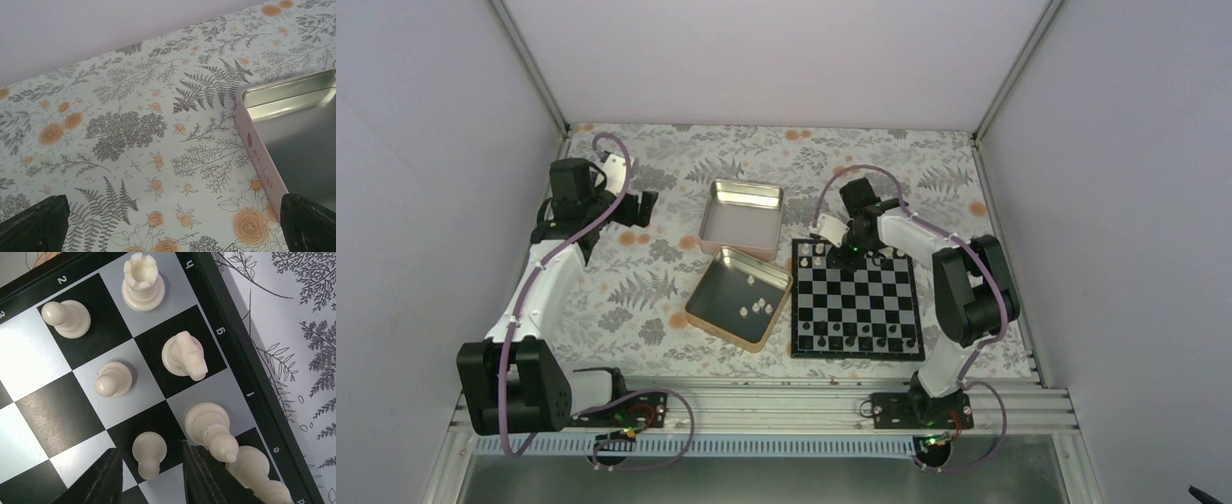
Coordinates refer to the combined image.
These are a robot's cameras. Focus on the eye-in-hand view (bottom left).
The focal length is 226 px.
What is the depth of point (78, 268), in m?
0.096
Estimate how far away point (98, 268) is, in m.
0.096
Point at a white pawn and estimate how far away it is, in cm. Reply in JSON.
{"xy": [149, 450], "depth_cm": 10.2}
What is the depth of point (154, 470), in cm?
9.3
